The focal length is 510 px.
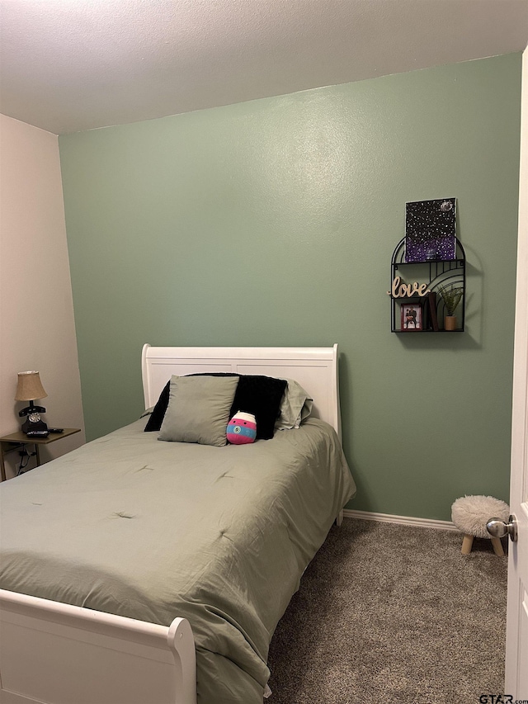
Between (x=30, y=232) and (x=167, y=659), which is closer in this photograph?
(x=167, y=659)

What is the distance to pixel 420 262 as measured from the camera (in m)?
2.85

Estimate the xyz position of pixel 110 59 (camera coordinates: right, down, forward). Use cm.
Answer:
(-77, -147, 257)

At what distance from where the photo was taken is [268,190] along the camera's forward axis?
322cm

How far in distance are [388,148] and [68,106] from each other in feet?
6.48

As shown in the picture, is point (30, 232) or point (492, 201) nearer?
point (492, 201)

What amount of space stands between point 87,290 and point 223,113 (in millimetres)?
1602

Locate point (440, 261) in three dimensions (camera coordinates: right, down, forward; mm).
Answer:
(968, -499, 2803)

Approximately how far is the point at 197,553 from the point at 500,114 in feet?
8.60

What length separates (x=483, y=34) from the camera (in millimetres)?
2434

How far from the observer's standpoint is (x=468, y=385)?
2908mm

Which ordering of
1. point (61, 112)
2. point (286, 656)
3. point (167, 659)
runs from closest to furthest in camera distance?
point (167, 659) < point (286, 656) < point (61, 112)

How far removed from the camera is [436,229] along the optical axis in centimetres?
284

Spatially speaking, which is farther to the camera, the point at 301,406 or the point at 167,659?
the point at 301,406

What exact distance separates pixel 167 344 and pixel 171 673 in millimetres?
2496

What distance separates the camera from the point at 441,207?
2.83 meters

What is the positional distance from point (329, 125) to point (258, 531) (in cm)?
235

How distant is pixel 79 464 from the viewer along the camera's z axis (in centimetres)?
252

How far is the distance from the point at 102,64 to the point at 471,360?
8.29 feet

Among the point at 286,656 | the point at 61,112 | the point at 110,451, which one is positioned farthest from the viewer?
the point at 61,112

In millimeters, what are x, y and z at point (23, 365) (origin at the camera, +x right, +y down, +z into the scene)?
(-1623, 89, 3443)

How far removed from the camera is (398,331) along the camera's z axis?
295cm

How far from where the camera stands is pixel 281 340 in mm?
3309
